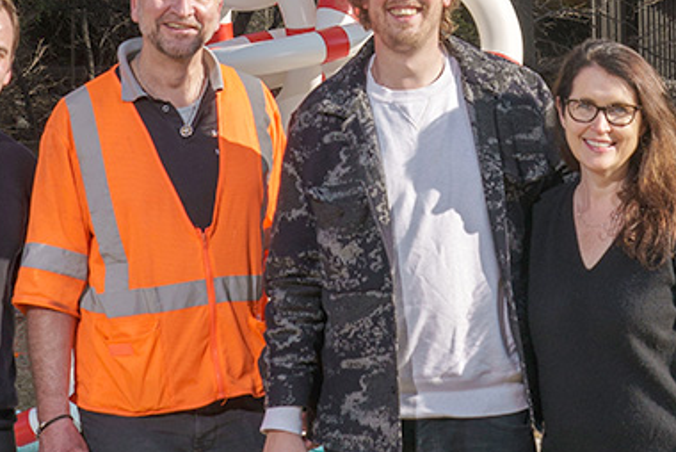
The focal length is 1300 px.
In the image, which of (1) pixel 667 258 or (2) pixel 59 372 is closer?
(1) pixel 667 258

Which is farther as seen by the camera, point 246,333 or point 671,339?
point 246,333

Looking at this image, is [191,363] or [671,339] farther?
[191,363]

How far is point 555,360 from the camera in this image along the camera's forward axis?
250cm

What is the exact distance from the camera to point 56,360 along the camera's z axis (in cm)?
300

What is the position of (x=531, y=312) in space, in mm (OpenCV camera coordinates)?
(386, 173, 2571)

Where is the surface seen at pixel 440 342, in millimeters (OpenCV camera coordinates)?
(206, 235, 2600)

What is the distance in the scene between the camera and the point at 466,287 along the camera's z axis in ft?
8.58

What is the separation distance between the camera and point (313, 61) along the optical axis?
5423 mm

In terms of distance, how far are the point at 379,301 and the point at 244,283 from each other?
499 millimetres

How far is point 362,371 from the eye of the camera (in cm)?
264

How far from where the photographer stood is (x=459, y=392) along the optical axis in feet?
8.51

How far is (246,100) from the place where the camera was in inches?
125

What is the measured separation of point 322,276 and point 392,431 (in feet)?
1.22

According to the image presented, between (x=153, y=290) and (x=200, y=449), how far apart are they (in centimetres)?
38

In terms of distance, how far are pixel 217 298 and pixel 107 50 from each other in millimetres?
13291

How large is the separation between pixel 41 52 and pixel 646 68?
1328 centimetres

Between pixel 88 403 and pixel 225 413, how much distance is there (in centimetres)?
32

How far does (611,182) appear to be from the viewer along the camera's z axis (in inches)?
100

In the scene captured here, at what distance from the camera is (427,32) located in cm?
270

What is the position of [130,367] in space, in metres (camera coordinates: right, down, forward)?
(-0.46, 0.32, 2.94)
